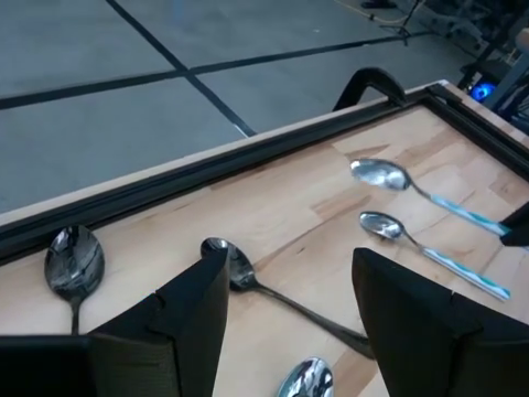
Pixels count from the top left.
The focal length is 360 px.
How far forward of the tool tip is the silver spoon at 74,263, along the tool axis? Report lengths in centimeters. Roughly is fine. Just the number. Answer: 12
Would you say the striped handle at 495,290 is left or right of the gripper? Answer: right
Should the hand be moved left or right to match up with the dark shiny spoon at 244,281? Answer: left
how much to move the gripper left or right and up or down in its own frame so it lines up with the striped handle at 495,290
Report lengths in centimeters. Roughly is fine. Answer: right 24, down 16
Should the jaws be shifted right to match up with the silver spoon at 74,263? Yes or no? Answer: no
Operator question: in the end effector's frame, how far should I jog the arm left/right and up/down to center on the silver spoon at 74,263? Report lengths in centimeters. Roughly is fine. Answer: left 14, down 7
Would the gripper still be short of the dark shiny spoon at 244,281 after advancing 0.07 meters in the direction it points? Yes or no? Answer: yes
